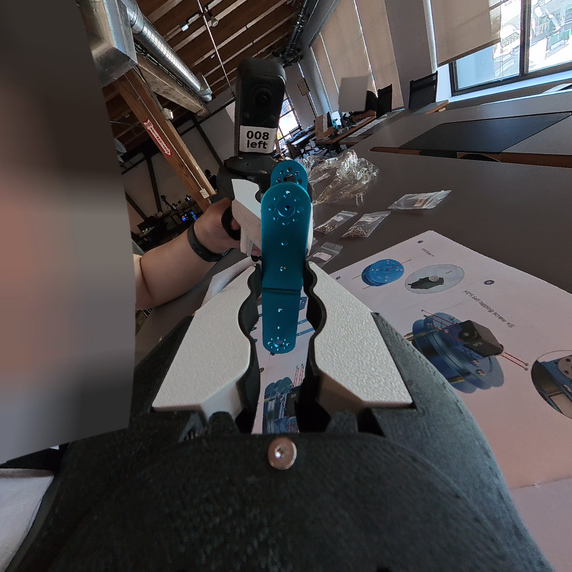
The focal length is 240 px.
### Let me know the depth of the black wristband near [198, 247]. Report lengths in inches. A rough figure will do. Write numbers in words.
Fourteen inches

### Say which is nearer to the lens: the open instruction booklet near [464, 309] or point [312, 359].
Point [312, 359]

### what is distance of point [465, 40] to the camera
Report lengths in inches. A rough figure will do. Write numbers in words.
One hundred thirty-two inches

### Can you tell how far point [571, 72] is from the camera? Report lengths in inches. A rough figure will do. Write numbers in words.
Ninety-nine inches

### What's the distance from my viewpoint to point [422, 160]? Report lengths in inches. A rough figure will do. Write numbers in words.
Sixteen inches

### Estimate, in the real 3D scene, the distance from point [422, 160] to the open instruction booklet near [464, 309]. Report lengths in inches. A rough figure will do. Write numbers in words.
Fourteen inches

